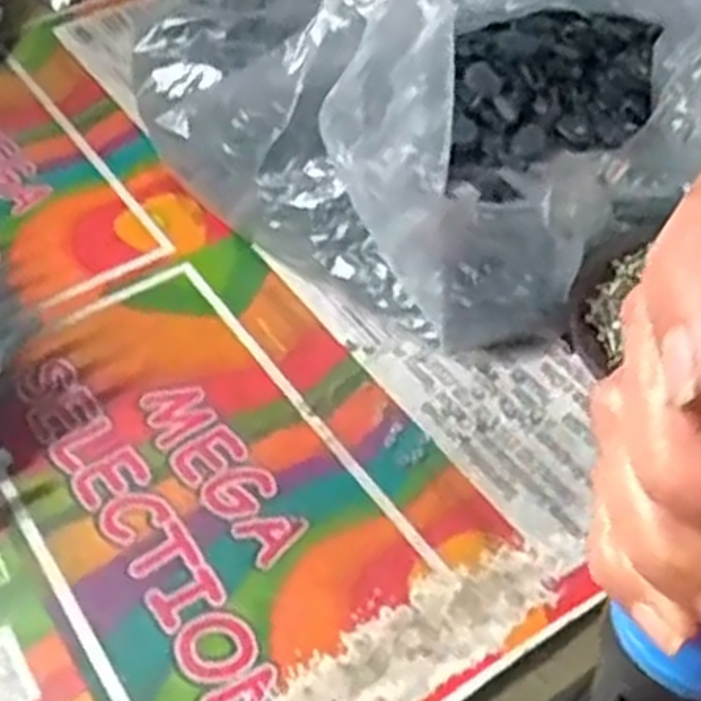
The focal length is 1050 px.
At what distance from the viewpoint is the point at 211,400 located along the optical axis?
0.40 metres

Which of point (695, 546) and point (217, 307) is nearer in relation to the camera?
point (695, 546)

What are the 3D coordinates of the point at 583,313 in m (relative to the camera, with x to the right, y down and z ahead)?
(0.091, -0.014, 0.407)

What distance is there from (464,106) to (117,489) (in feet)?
0.81

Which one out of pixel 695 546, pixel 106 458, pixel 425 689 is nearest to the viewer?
pixel 695 546

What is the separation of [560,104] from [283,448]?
23.8 cm

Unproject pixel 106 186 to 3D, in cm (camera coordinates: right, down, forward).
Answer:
(-11.5, -7.7, 49.7)

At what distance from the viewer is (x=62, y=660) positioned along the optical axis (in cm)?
33.4

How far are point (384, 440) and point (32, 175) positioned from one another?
238 mm

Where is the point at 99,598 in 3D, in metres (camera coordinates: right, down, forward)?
(-0.082, 0.081, 0.349)

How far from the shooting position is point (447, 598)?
13.29 inches

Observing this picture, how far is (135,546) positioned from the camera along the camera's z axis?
0.36 m

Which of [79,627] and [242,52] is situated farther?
[242,52]

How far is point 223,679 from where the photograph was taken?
0.32m

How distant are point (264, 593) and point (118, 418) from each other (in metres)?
0.10

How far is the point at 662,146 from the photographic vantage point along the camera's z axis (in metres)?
0.45

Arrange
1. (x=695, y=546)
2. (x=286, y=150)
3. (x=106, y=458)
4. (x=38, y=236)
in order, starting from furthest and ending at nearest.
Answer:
(x=38, y=236)
(x=286, y=150)
(x=106, y=458)
(x=695, y=546)

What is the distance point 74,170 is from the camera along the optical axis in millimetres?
510

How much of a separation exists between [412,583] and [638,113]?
0.27 meters

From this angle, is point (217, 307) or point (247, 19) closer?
point (217, 307)

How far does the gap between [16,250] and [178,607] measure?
0.20 m

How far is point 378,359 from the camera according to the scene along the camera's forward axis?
41.5 centimetres

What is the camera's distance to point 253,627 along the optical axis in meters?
0.34
